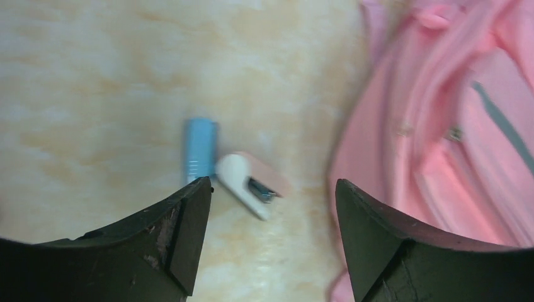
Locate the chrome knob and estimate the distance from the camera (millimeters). I'd need a view that shows the chrome knob, and this one doesn't.
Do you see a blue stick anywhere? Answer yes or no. yes
